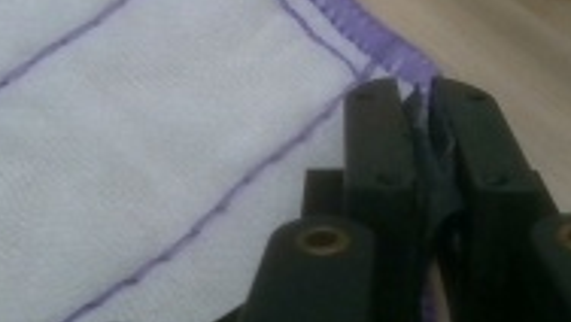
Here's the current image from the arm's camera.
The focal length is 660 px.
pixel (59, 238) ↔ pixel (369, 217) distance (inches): 2.7
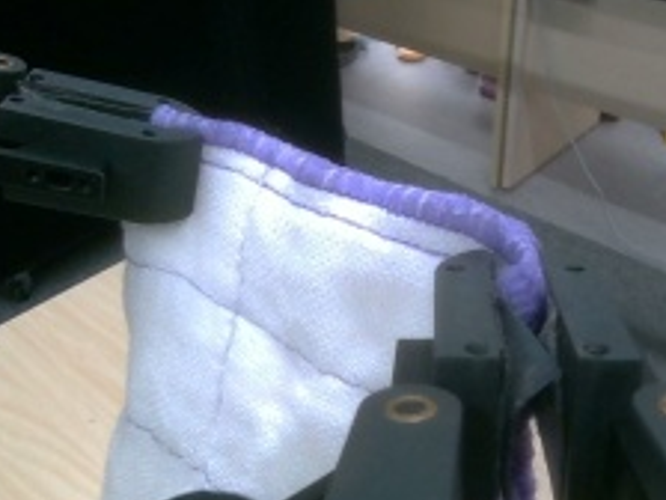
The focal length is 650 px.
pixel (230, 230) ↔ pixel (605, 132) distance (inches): 84.3
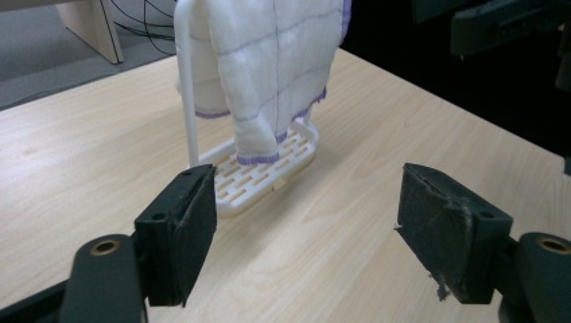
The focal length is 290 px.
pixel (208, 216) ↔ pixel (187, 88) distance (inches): 4.8
